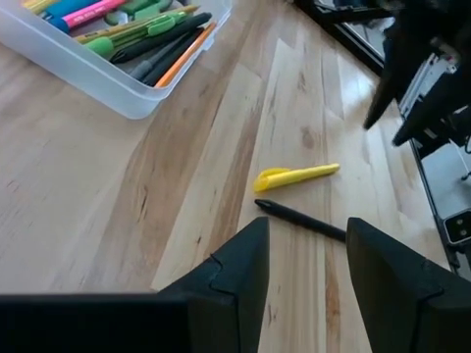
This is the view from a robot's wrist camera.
If the photo is rotated 180 degrees, on which side of the orange pencil located at (184, 58) does the yellow marker located at (276, 176) appear, left or right?
a: left
b: right
a: left
Would light from a torch held at the orange pencil located at (184, 58) have to travel left or right across the picture to reach the yellow marker located at (276, 176)?
a: right
b: left
a: right
Does nudging the black pen located at (272, 207) toward the right edge of the picture mean closing in on the pink pencil located at (71, 19) sideways?
a: no
b: yes
a: no
To set a cup at the far left of the pair in the image, next to which object should it go, the pink pencil located at (71, 19) or the black pen located at (272, 207)?
a: the pink pencil
b: the black pen
a: the pink pencil
